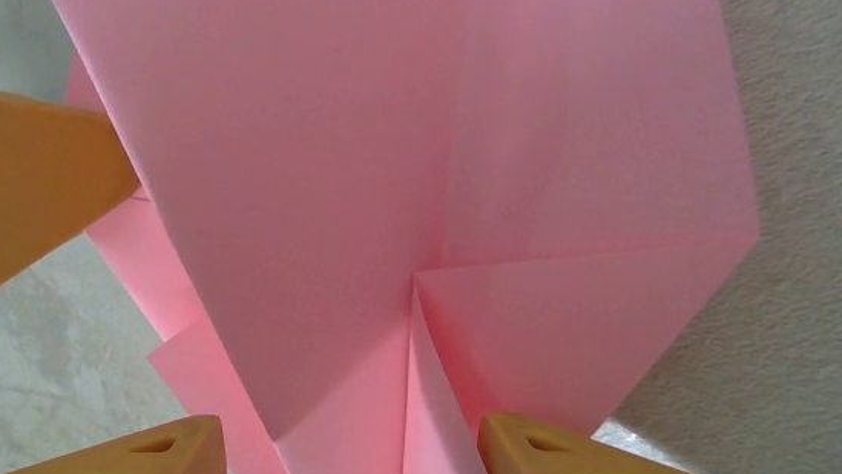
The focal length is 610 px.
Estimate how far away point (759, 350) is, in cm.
8.5
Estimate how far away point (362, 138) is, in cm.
9.1
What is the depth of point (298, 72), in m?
0.09
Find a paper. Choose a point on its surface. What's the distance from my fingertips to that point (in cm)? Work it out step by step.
Where the fingertips would meet: pixel (352, 441), depth ≈ 9.4 cm
Paper: pixel (421, 97), depth ≈ 9.3 cm
Ahead = object depth - fingertip depth = 9.3 - 9.4 = -0.1 cm
Right of the fingertips ≈ 1.1 cm
Down from the fingertips ≈ -5.3 cm
Total distance = √(ahead² + right² + down²) = √((-0.1)² + 1.1² + (-5.3)²) = 5.4 cm
